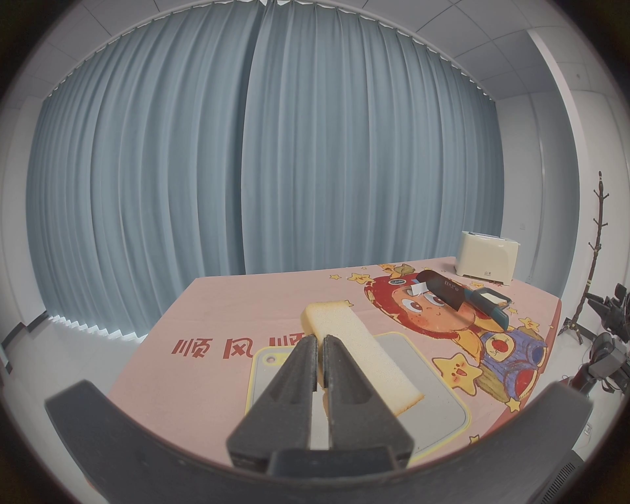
Q1. How far does the spot at pixel 437,212 lie from the point of view of this shot (centimeters)?
A1. About 131.5 cm.

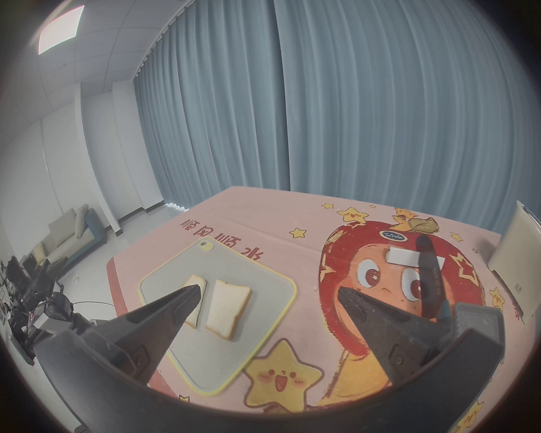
Q2. How far does the spot at pixel 189,321 lie from the point of view of this shot (centimeters)?
A2. About 15.8 cm.

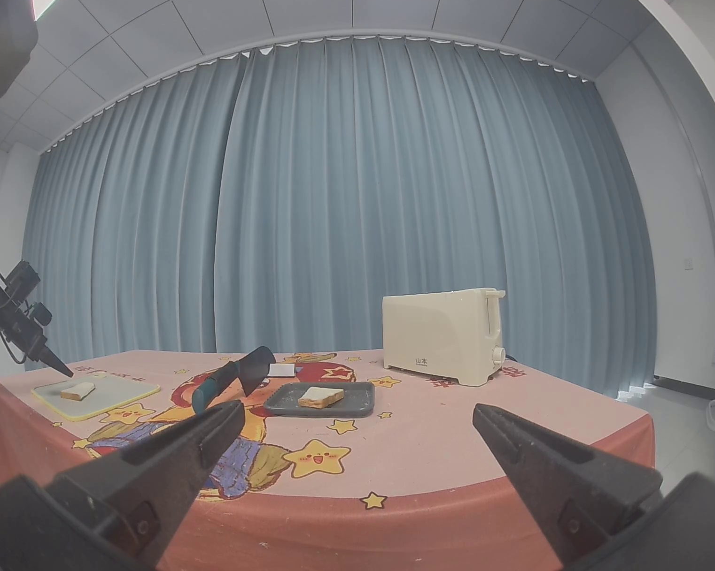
Q3. How far does the spot at pixel 497,395 lie from the point of view of this shot (centimeters)?
A3. About 31.6 cm.

